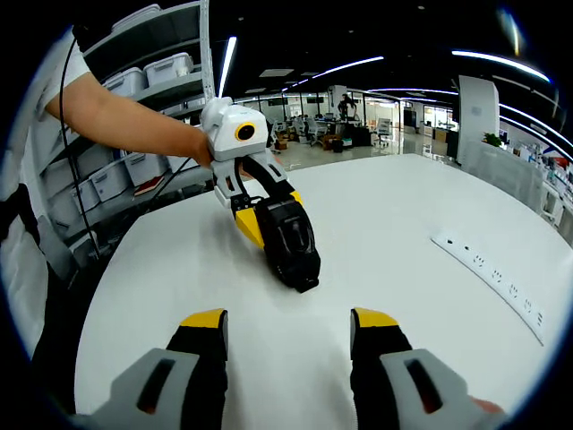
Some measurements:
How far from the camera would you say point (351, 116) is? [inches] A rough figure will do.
192
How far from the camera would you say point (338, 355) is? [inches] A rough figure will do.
5
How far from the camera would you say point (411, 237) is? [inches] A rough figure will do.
9
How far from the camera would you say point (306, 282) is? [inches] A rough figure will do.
7
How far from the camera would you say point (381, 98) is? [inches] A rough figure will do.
187
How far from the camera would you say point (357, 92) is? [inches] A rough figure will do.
194
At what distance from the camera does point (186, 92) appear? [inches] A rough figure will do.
35
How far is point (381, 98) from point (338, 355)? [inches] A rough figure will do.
273
